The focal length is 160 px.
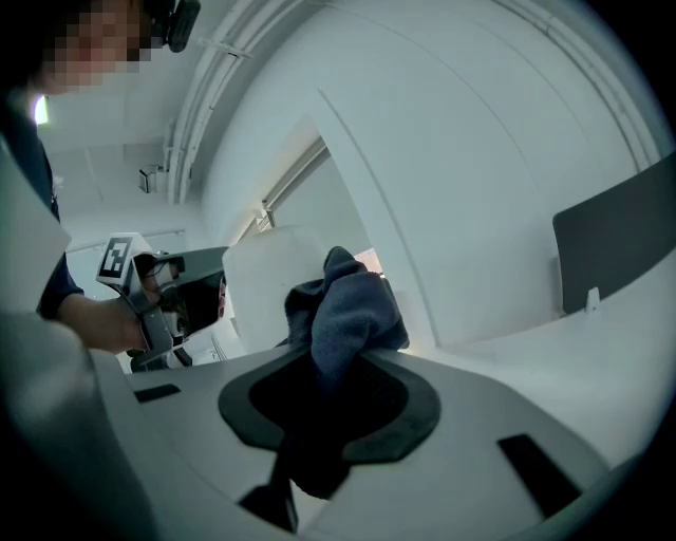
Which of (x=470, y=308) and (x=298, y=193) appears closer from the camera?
(x=470, y=308)

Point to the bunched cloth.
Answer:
[343,308]

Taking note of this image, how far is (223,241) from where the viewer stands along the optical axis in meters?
1.391

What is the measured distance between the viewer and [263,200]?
42.21 inches

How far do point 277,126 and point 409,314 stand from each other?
1.085 meters

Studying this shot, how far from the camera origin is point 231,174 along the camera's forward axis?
105.2cm

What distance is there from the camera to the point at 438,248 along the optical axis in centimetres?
41.2

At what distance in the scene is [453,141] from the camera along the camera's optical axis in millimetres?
315

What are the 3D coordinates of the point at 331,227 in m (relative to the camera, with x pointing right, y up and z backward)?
(-0.036, 0.209, -0.829)

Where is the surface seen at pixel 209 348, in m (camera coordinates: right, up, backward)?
(-1.594, -1.008, -1.542)

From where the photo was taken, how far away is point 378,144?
0.431m

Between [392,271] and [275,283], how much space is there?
43.7 centimetres

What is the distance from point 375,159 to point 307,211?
0.543 m

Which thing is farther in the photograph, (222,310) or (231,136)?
(231,136)

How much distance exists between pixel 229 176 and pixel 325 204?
978mm

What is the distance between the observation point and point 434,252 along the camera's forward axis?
0.420m

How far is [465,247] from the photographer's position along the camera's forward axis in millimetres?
370

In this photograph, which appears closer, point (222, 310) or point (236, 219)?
point (222, 310)
